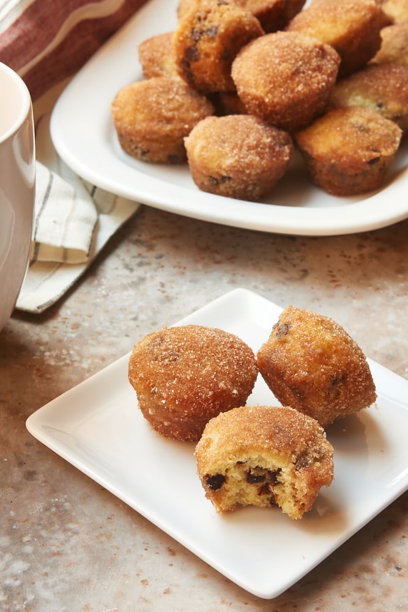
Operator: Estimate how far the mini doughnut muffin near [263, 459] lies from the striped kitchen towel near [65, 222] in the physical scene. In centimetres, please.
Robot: 18cm
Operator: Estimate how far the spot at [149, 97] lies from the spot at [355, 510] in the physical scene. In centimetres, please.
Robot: 25cm
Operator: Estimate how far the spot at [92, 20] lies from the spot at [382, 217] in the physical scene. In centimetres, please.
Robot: 22cm
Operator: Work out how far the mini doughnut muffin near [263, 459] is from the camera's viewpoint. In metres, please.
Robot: 0.38m
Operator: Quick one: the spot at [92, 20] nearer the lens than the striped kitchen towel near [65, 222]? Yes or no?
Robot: No
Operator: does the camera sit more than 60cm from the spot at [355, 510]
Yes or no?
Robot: No
